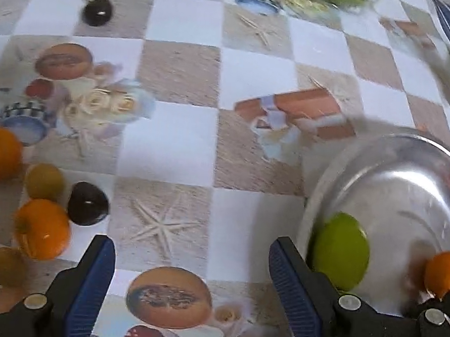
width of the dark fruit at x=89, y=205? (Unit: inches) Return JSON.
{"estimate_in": 1.0}
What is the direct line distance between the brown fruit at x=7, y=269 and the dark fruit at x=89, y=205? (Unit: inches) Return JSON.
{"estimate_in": 2.7}
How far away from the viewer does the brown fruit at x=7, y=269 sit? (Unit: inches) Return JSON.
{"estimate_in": 6.2}
